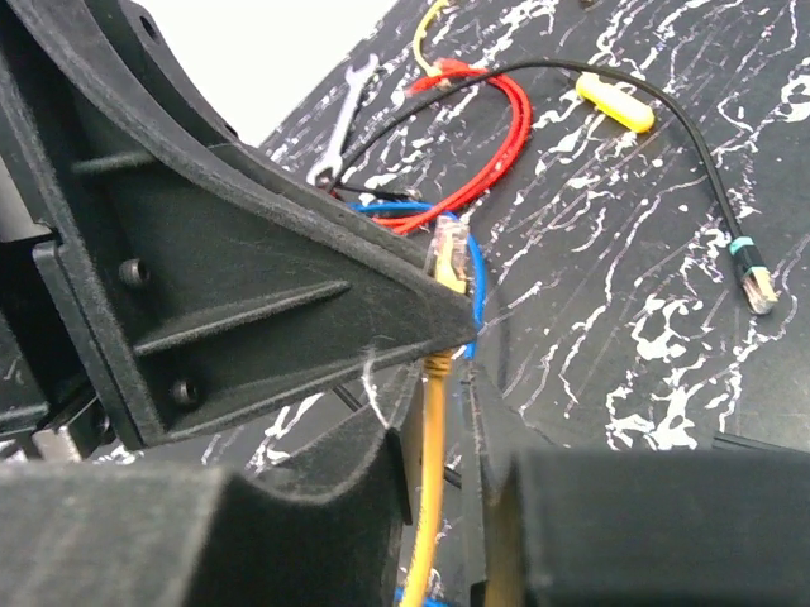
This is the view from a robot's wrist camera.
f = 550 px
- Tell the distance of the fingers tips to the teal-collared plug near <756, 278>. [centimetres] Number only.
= 21.5
